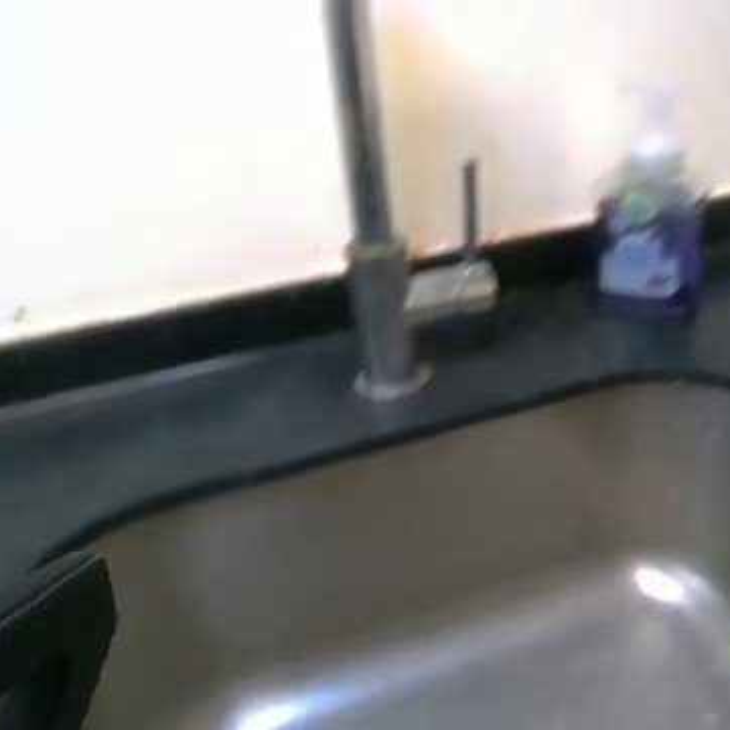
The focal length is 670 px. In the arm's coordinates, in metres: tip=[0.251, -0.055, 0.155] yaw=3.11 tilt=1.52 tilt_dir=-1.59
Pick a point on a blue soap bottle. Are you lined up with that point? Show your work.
Blue soap bottle: at (649, 234)
Spot straight below the gripper: below the image
Offset right in the image ≈ 0.130 m
Offset up in the image ≈ 0.386 m
Image right, in the arm's axes = (cos(yaw), sin(yaw)) = (cos(3.11), sin(3.11)) = (-1.000, 0.032)
Image up, in the arm's axes = (-sin(yaw), cos(yaw)) = (-0.032, -1.000)
Move = offset right * image right + offset up * image up = 0.130 * (-1.000, 0.032) + 0.386 * (-0.032, -1.000) = (-0.142, -0.382) m
New position = tip + move = (0.251, -0.055) + (-0.142, -0.382) = (0.109, -0.437) m
Length of the move = sqrt((-0.142)^2 + (-0.382)^2) = 0.408 m
Lined up (within 0.02 m)? 0.408 >= 0.02, so no
